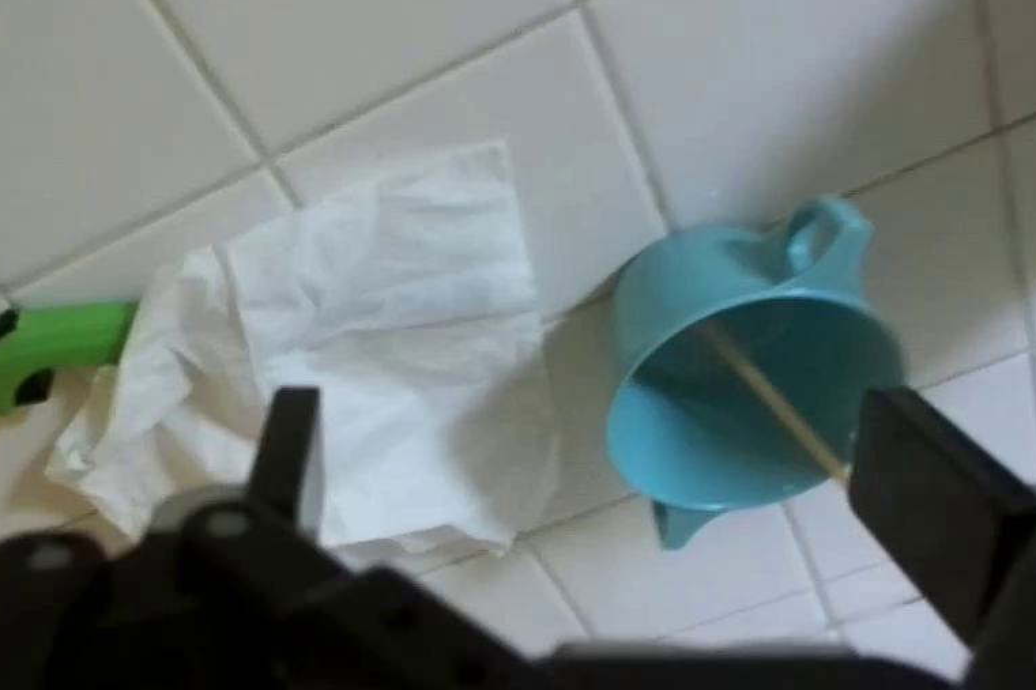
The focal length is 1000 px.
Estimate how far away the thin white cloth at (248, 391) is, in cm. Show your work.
True size ≈ 19.1 cm
Endpoints: (67, 426), (541, 337)
Size in the image = √((541 − 67)² + (426 − 337)²) = 482 px
Depth = focal length × true size / size in the image = 1000 × 19.1 / 482 = 39.6 cm
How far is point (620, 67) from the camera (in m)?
0.316
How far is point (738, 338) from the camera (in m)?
0.367
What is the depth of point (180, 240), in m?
0.348
